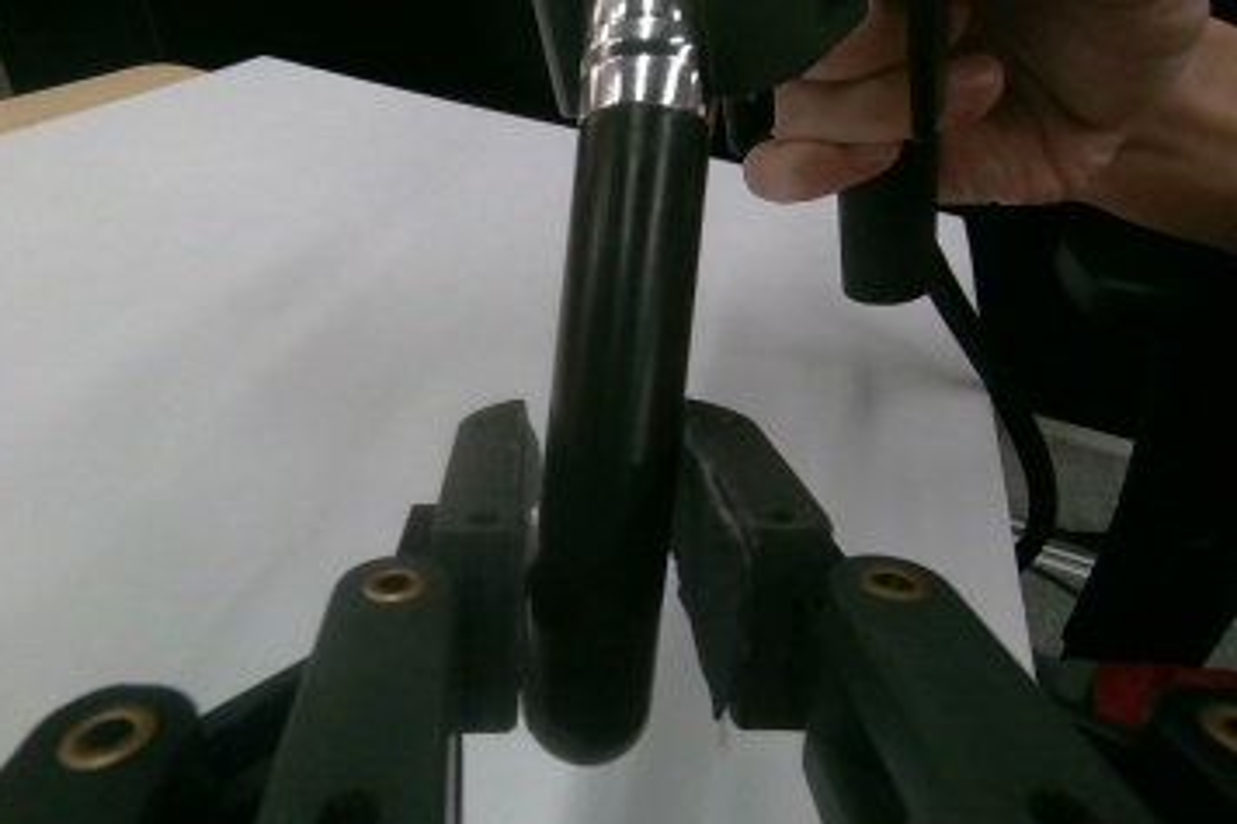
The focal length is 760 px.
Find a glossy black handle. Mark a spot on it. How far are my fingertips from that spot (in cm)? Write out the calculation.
Where the fingertips would meet: pixel (593, 467), depth ≈ 11.4 cm
Glossy black handle: pixel (613, 443), depth ≈ 8.5 cm
Ahead = object depth − fingertip depth = 8.5 − 11.4 = -2.9 cm
Right of the fingertips ≈ 0.0 cm
Down from the fingertips ≈ -0.4 cm
Total distance = √(ahead² + right² + down²) = √((-2.9)² + 0.0² + (-0.4)²) = 2.9 cm
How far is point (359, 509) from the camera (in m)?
0.218
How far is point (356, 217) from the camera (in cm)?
36.6
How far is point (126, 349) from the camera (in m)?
0.264
